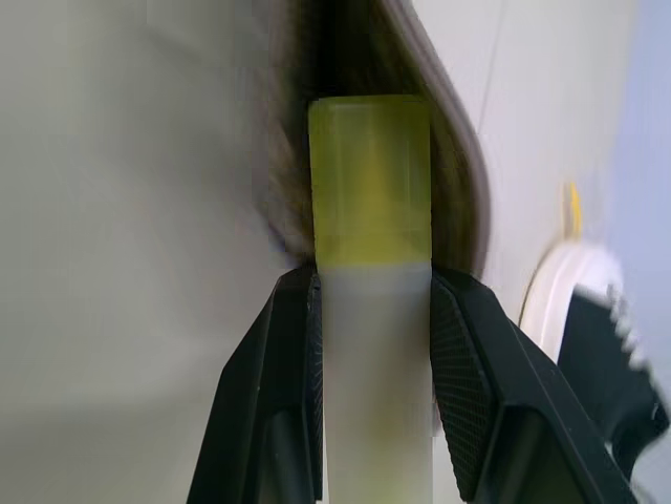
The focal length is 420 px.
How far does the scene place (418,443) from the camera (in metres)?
0.091

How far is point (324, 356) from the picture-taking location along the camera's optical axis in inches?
3.45

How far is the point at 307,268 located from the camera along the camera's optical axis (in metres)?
0.092

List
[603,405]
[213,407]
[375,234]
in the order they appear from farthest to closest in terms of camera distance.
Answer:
1. [603,405]
2. [375,234]
3. [213,407]

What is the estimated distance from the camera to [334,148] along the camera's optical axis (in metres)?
0.082

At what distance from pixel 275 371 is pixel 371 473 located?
4.6 centimetres

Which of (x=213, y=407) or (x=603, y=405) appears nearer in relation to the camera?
(x=213, y=407)

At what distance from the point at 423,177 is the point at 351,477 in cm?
6.8

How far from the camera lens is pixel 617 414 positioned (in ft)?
1.062

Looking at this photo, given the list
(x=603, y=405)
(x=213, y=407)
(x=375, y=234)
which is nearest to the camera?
(x=213, y=407)

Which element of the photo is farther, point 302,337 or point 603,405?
point 603,405

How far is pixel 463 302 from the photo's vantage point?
7.3 cm

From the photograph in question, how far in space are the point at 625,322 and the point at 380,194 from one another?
0.370 meters

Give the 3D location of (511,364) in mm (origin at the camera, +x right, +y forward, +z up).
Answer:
(27, 61, -17)

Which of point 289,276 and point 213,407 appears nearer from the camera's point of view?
point 213,407

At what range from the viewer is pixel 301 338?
6.7cm

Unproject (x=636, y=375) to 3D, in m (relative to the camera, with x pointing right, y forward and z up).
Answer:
(0.248, 0.332, -0.100)

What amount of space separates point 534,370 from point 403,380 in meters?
0.032

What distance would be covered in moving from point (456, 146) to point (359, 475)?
75 mm

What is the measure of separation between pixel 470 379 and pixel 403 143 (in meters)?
0.045

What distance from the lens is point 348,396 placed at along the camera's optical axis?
0.089 m

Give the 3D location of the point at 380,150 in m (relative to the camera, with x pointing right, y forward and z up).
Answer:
(0.010, 0.082, 0.020)

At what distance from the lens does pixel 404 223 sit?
0.083 m
